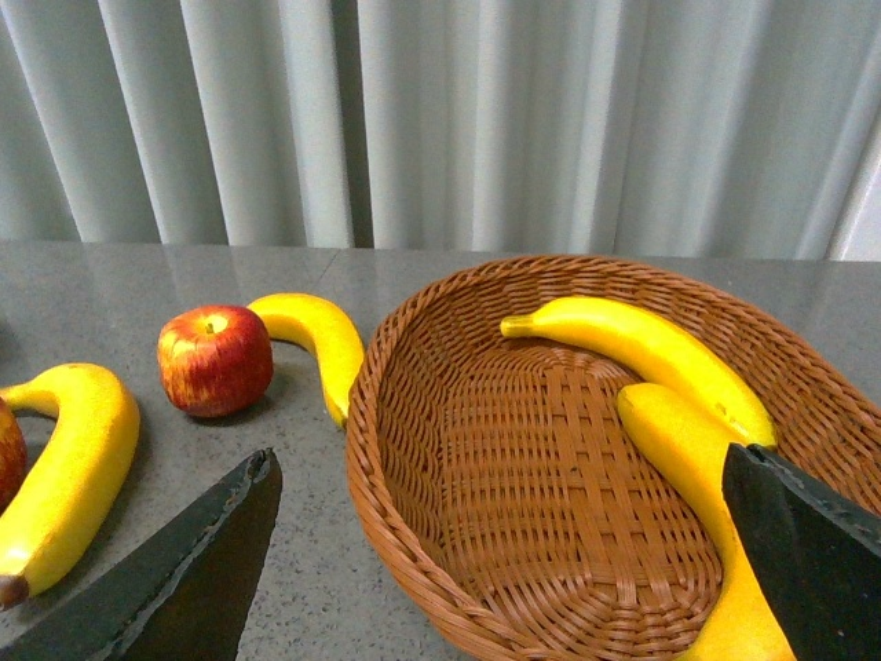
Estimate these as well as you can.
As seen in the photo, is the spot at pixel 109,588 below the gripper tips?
Yes
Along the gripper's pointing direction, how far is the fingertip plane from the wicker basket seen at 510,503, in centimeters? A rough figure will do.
13 cm
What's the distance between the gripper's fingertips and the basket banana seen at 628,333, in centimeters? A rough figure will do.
30 cm
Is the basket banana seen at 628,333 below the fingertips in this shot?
No
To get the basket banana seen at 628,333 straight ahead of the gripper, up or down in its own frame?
Down
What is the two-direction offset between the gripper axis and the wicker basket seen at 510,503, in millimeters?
Right by 27 mm, down by 146 mm
